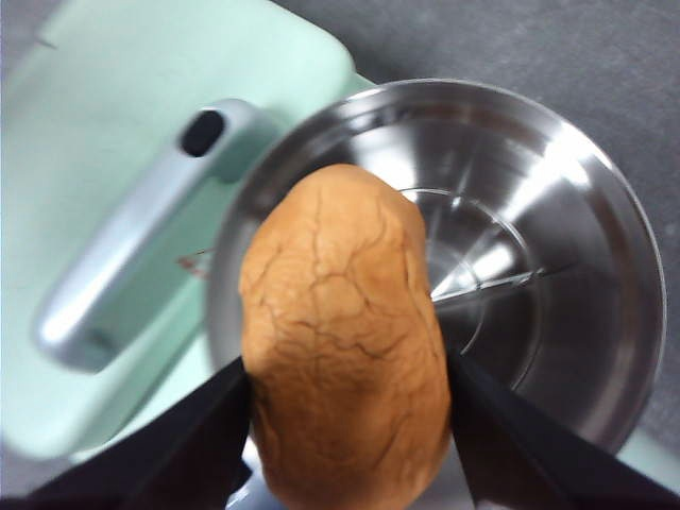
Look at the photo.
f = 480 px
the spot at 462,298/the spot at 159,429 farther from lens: spot at 462,298
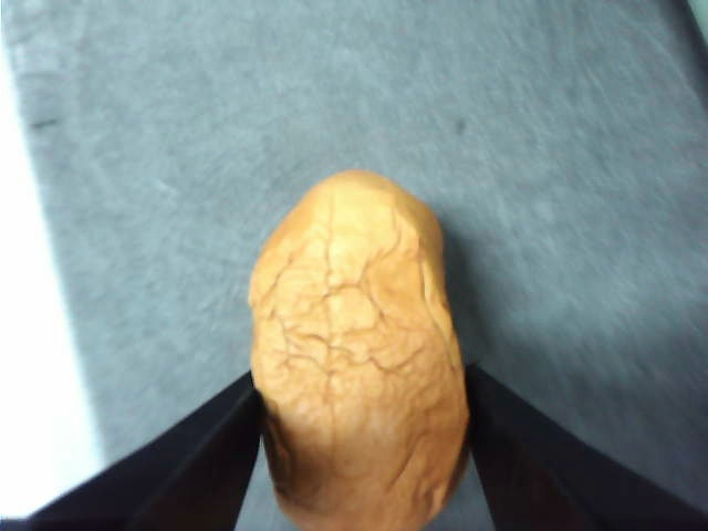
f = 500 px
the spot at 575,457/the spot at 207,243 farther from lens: spot at 207,243
